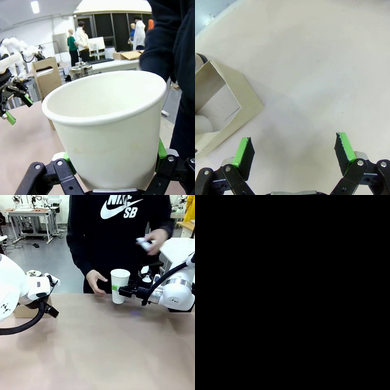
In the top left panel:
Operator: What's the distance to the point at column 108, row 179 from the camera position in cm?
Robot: roughly 8.7 cm
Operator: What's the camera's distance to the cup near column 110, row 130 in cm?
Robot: roughly 6.9 cm
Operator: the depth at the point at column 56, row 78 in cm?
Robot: roughly 50.8 cm
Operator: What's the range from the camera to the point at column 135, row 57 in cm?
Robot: roughly 160.5 cm
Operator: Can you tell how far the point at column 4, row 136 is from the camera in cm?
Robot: roughly 47.6 cm
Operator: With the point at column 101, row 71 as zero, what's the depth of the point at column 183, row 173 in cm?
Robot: roughly -139.5 cm
